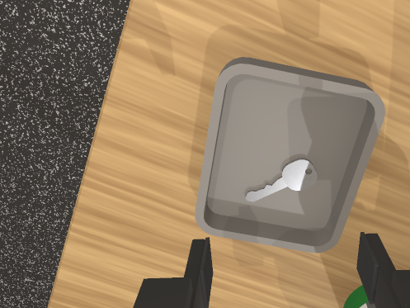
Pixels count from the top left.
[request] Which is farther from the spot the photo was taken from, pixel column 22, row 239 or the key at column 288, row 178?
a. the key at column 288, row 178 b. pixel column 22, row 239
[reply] b.
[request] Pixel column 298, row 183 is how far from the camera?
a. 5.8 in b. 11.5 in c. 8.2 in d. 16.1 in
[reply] c.
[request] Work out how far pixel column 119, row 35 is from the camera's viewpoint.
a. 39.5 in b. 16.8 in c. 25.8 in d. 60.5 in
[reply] a.
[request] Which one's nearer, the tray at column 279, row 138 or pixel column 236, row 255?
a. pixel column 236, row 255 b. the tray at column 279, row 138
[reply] b.
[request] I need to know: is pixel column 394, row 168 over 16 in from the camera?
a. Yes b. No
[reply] b.
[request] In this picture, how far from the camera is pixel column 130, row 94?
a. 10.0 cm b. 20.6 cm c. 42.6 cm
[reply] b.
